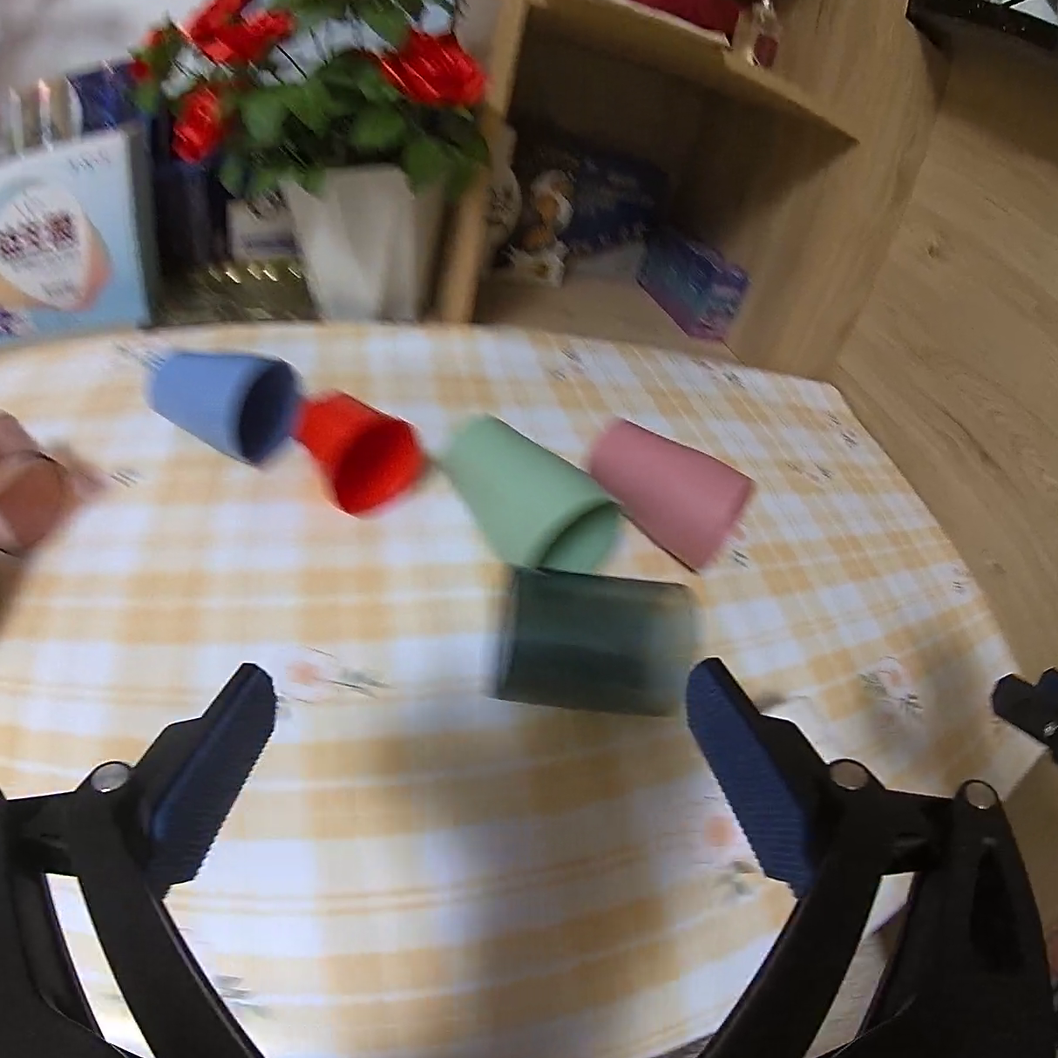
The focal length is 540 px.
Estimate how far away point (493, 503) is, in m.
0.298
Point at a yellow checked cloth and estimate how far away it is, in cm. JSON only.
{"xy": [439, 872], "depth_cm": 19.5}
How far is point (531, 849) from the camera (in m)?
0.209
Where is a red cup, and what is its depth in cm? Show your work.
Location: (367, 451)
Endpoints: (331, 394), (393, 498)
Size in pixels = √((393 − 331)² + (498 − 394)²) = 121 px
True size ≈ 7.8 cm
Distance from the camera = focal length × true size / size in pixels = 540 × 7.8 / 121 = 34.8 cm
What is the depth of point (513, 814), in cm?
22.0
